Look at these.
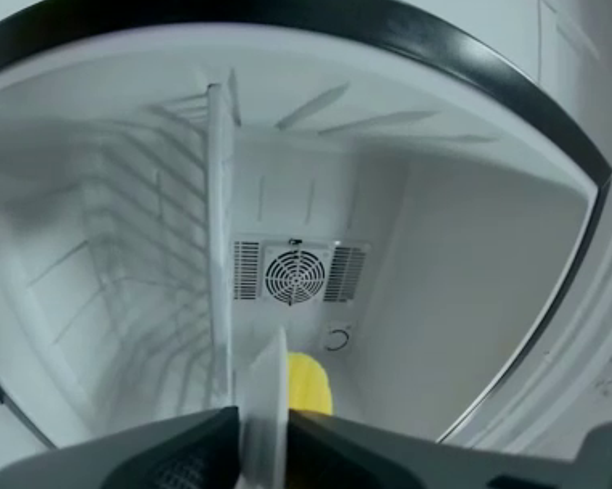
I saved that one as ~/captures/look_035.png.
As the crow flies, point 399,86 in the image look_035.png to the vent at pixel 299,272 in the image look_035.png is 26.5 cm.
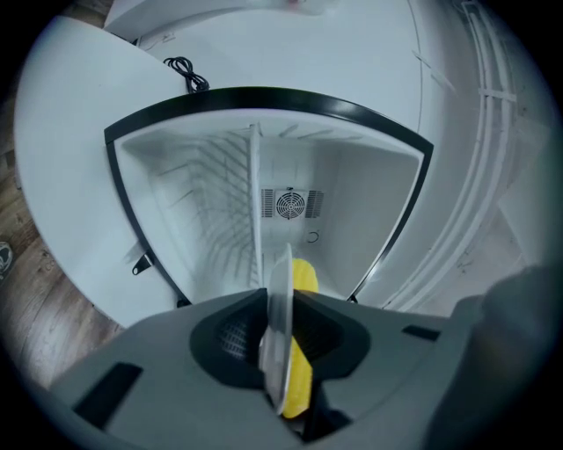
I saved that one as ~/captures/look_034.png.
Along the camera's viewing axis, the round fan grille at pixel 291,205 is 37.4 cm out.
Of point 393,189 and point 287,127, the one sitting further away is point 393,189.
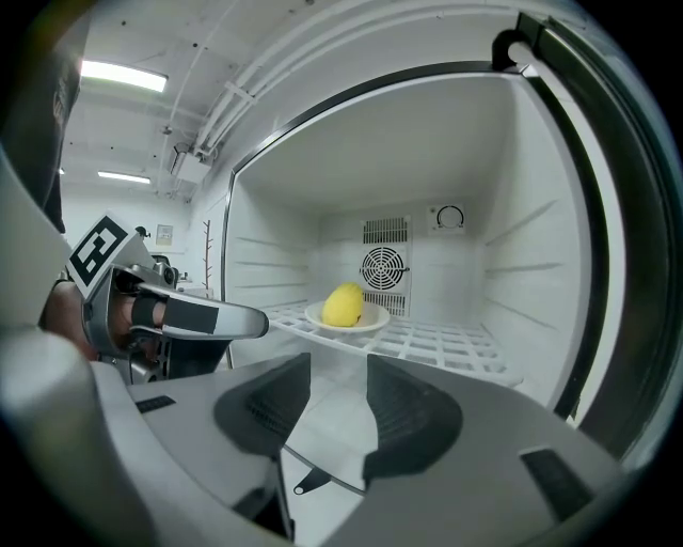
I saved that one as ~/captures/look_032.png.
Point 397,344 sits 16.1 cm from the camera.
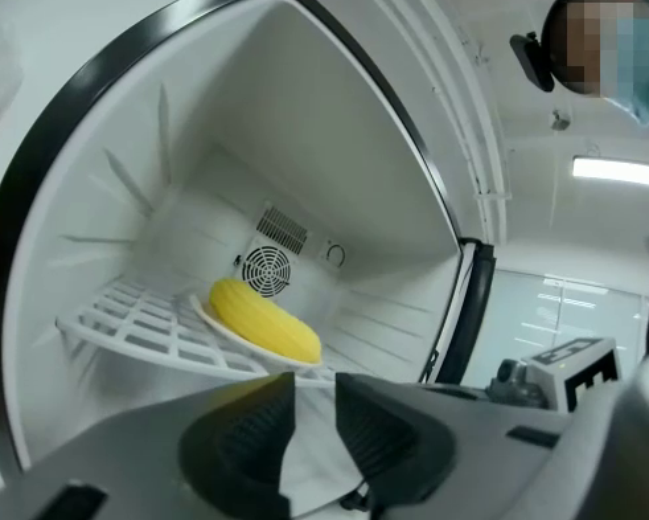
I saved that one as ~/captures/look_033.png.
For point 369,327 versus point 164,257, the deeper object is point 369,327.
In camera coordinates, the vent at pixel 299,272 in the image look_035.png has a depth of 32.4 cm.
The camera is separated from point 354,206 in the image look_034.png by 29.6 cm.
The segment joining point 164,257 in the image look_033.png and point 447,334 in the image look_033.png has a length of 41.2 cm.
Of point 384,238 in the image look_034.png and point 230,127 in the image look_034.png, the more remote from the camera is point 384,238 in the image look_034.png.
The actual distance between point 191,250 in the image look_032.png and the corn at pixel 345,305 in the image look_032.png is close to 376.8 cm.
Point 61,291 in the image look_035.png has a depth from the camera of 16.1 cm.
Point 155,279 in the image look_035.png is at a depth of 28.9 cm.
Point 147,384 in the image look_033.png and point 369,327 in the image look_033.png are 36.8 cm apart.
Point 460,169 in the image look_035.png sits 23.2 cm from the camera.
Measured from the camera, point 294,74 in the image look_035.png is 7.9 cm away.
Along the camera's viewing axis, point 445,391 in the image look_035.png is 21.9 cm out.
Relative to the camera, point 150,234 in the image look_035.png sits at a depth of 26.8 cm.
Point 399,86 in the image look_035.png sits 7.9 cm from the camera.
